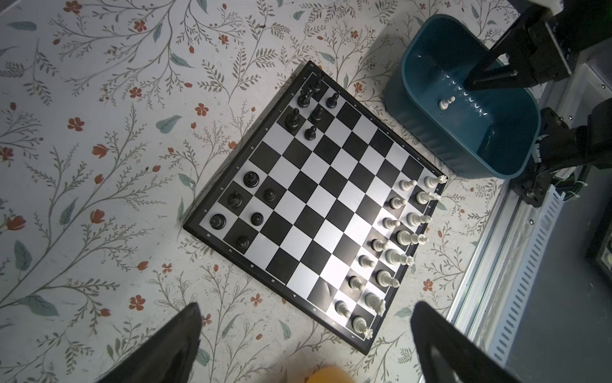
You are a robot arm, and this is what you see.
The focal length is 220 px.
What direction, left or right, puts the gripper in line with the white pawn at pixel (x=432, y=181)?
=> right
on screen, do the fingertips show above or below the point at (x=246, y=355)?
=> above
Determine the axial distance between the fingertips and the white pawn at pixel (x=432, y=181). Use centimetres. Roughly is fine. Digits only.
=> 24
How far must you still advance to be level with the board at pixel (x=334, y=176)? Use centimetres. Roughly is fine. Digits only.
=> 22
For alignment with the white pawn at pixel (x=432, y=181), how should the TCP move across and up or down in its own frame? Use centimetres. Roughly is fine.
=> 20 to the right; 5 down
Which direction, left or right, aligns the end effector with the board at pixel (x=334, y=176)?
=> right
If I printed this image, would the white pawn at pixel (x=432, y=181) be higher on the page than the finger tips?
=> yes
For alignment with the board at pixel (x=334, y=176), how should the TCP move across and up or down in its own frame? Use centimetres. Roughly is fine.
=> 4 to the right; 3 down
